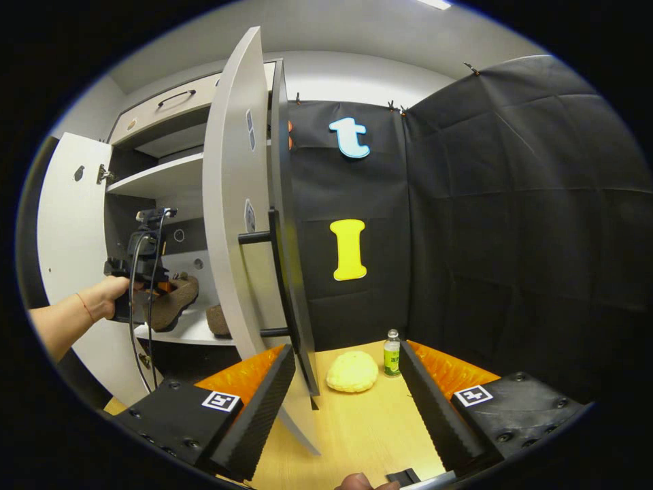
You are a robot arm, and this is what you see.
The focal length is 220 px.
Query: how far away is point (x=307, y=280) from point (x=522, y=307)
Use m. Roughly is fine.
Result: Roughly 0.94 m.
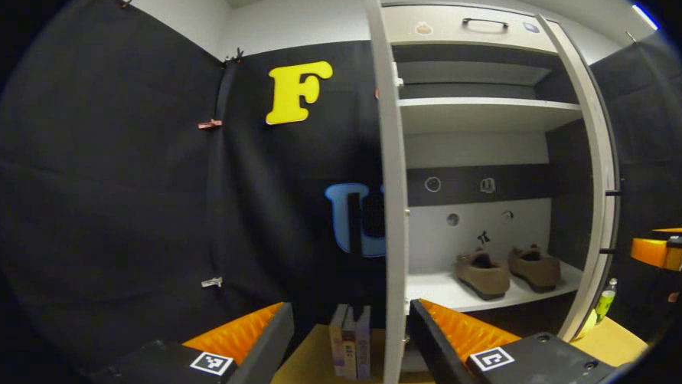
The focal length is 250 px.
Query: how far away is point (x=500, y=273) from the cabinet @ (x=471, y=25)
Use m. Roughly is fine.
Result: Roughly 0.62 m.
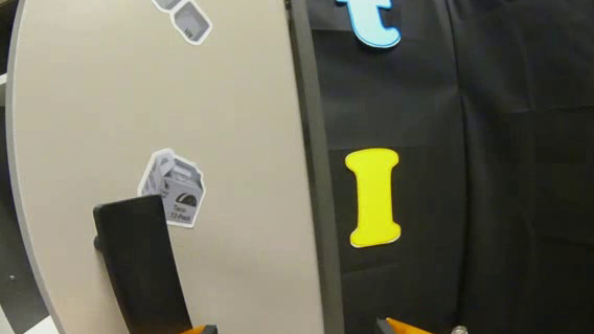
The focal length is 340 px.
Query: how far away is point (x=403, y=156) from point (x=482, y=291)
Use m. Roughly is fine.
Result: Roughly 0.62 m.
